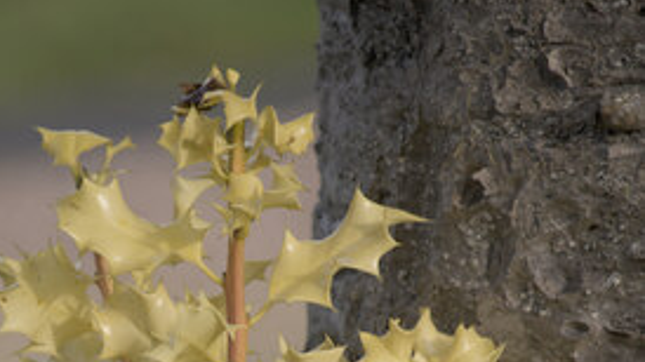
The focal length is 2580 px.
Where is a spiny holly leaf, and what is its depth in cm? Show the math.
Pixel: (335, 252)
Endpoints: (269, 295), (403, 210)
Size in pixels = sqrt((403 - 269)^2 + (295 - 210)^2) = 159 px
Actual size ≈ 5.3 cm
Depth = focal length * actual size / size in pixels = 2580 * 5.3 / 159 = 86.0 cm
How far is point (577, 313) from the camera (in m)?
0.928
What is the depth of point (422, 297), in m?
0.961
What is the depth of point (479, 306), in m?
0.943
